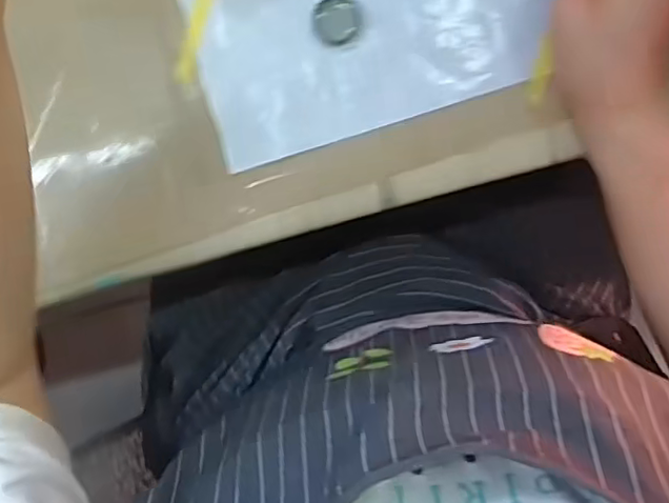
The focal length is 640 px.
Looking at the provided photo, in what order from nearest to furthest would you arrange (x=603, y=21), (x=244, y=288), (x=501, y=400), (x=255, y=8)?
(x=501, y=400) < (x=603, y=21) < (x=255, y=8) < (x=244, y=288)

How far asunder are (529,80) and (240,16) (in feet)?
0.596

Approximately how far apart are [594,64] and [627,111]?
0.032 meters

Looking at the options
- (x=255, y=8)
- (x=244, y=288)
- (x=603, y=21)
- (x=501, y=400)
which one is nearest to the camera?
(x=501, y=400)

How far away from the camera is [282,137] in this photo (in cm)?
39.9

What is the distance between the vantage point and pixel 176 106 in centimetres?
40.0

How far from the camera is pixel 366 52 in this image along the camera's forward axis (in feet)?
1.285

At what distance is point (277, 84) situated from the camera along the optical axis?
39.7 centimetres

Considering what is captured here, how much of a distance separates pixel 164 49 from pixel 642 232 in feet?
1.016

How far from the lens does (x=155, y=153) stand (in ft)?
1.321

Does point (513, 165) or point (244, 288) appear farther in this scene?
point (244, 288)

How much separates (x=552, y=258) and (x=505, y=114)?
335 millimetres

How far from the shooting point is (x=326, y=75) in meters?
0.395

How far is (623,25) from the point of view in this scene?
1.104 ft

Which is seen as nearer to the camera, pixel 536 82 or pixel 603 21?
pixel 603 21

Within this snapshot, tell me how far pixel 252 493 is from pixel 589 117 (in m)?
0.274

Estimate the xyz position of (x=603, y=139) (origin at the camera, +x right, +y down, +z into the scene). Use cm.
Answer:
(15.4, -6.5, 37.7)

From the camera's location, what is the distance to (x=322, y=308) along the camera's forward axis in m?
0.494

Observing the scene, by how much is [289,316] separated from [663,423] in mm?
272

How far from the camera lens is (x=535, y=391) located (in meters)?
0.299

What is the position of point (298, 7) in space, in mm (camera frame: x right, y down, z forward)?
(-22, -150, 390)

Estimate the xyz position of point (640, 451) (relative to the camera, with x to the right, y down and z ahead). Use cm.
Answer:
(12.5, 8.2, 27.4)

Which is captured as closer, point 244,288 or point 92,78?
point 92,78
